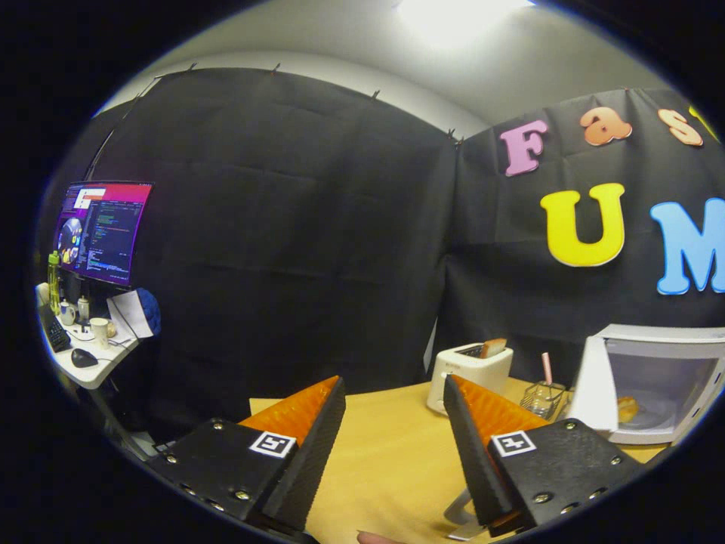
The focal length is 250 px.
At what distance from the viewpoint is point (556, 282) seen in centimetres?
58.7

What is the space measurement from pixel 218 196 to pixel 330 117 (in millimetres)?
589

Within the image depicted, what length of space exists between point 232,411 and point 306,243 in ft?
2.550

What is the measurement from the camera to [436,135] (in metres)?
1.081

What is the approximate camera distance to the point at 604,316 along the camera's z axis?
41.6cm

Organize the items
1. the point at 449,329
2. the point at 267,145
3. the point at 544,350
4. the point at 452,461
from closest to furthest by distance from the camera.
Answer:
the point at 452,461 < the point at 544,350 < the point at 267,145 < the point at 449,329

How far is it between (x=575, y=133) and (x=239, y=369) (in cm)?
160.4

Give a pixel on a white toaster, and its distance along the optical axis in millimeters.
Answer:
[467,371], 394 millimeters

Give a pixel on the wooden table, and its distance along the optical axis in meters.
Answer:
[384, 453], 0.309 meters

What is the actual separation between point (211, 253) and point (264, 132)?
55.2 centimetres

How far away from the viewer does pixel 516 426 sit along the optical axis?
6.7 centimetres

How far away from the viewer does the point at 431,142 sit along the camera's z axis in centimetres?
106.4

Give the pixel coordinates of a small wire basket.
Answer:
(542, 399)

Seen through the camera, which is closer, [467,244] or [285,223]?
[285,223]

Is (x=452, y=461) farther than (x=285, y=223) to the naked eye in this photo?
No

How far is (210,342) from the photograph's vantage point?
69.2 cm

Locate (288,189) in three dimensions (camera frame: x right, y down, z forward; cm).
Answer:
(-26.8, -33.0, 80.0)

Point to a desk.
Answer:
(89,363)

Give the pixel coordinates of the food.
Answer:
[627, 409]

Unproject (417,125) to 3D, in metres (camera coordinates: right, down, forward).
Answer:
(0.246, -0.873, 1.039)

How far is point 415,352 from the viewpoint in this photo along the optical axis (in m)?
0.964

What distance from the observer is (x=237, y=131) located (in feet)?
2.344

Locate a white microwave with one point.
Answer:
(670, 356)
